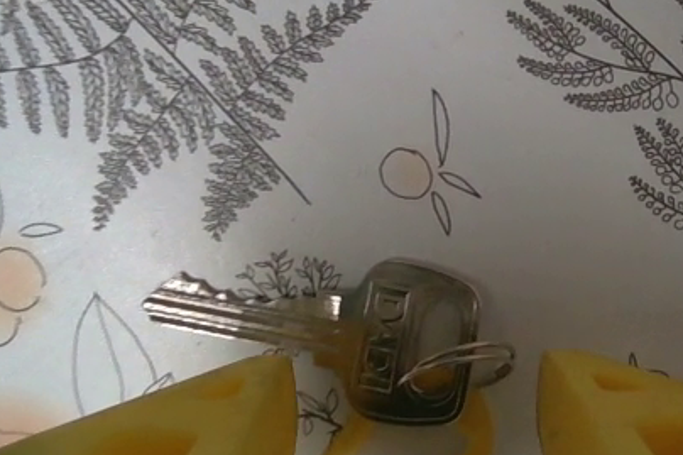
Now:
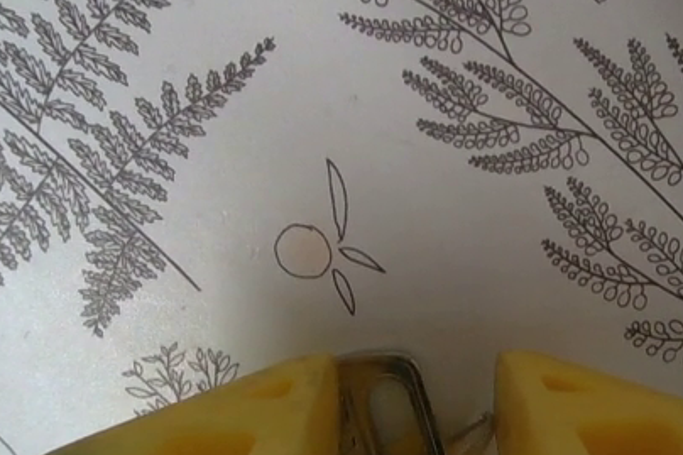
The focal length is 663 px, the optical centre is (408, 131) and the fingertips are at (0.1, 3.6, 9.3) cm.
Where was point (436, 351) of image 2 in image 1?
[520, 273]
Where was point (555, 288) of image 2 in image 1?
[640, 222]
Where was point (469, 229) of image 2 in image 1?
[561, 161]
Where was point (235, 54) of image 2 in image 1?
out of view
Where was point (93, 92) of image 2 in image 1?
[225, 18]
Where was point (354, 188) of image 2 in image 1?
[456, 118]
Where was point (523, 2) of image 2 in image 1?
out of view
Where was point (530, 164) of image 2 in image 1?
[621, 104]
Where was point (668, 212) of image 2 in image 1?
out of view
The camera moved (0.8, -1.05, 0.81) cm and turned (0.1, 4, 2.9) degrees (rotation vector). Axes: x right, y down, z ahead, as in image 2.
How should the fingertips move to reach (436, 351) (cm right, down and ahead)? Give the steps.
In image 1: (520, 273)
Lens distortion: small
With the camera's turn undone = (520, 273) rotated by (-0.1, -4, -2.9) degrees = (480, 268)
Parallax in y = 268 − 351 = -83 px
Pixels from centre = 268 − 131 = 137 px
Depth = (focal length × move down − pixels from centre × move ahead) ÷ parallax = (663 × (-1.05) − 137 × 0.81) ÷ (-83) = (-696.15 − 110.97) ÷ (-83) = -807.12 ÷ (-83) = 9.7 cm
Right of the camera = (x − centre x) × depth ÷ focal length = (436 − 408) × 9.7 ÷ 663 = 0.4 cm
Down from the camera = (y − centre y) × depth ÷ focal length = (351 − 131) × 9.7 ÷ 663 = 3.2 cm
Offset = (right, down, depth) − fingertips = (0.4, 3.2, 9.7) − (0.1, 3.6, 9.3) = (0.3, -0.4, 0.4) cm
Between the fingers? yes
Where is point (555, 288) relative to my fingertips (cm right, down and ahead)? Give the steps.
In image 1: (640, 222)
Lens distortion: small
With the camera's turn undone = (640, 222) rotated by (-0.1, -4, -2.9) degrees = (593, 211)
Parallax in y = 211 − 288 = -77 px
Pixels from centre = 211 − 131 = 80 px
Depth = (focal length × move down − pixels from centre × move ahead) ÷ parallax = (663 × (-1.05) − 80 × 0.81) ÷ (-77) = (-696.15 − 64.8) ÷ (-77) = -760.95 ÷ (-77) = 9.9 cm
Right of the camera = (x − centre x) × depth ÷ focal length = (555 − 408) × 9.9 ÷ 663 = 2.2 cm
Down from the camera = (y − centre y) × depth ÷ focal length = (288 − 131) × 9.9 ÷ 663 = 2.3 cm
Offset = (right, down, depth) − fingertips = (2.2, 2.3, 9.9) − (0.1, 3.6, 9.3) = (2.1, -1.3, 0.6) cm
Between the fingers? maybe
